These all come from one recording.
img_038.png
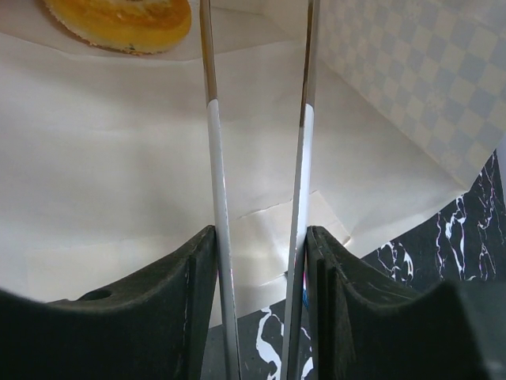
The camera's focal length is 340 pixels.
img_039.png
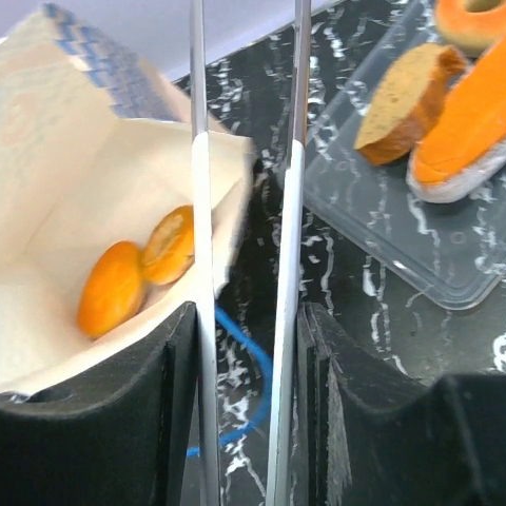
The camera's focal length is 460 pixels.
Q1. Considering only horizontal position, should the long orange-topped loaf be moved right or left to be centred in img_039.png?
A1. left

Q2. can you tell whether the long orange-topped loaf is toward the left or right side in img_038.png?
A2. left

